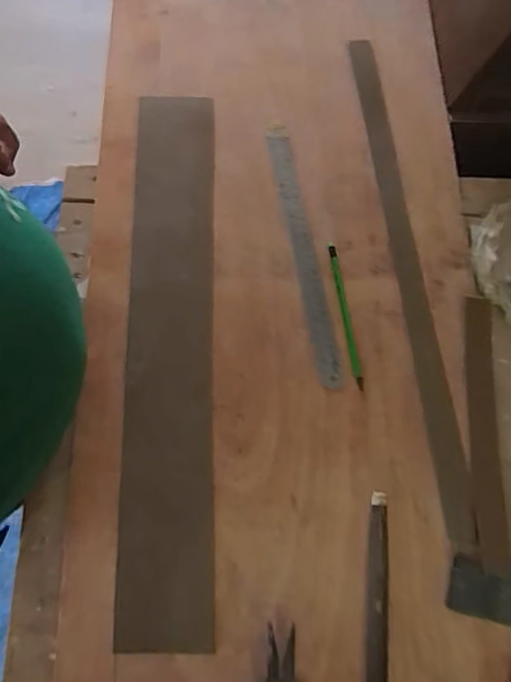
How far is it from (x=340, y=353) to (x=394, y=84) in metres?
0.381

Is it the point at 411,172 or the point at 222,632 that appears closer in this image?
the point at 222,632

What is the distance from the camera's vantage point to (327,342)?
592mm

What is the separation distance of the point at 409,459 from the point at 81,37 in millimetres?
1568

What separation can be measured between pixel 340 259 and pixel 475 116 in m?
0.277

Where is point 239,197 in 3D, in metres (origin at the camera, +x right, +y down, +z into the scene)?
(-0.021, -0.181, 0.611)

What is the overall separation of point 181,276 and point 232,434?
0.187 metres

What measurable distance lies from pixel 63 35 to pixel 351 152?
1337mm

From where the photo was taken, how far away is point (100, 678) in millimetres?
521

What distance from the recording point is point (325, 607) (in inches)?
21.74

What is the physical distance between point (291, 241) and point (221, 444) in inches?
9.80

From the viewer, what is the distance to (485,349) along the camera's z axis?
23.84 inches

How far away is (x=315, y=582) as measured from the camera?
557 mm

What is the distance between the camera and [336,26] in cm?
66.8

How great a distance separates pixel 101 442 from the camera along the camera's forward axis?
1.783 ft

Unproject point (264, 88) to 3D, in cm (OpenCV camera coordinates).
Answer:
(1.2, -34.4, 64.3)

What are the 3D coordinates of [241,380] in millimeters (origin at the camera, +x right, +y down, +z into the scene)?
(-18, 40, 578)

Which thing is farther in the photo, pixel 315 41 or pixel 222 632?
pixel 315 41

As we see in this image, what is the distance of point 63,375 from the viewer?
340 mm

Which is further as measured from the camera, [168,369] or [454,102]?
[454,102]

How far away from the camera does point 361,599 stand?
55.9 centimetres
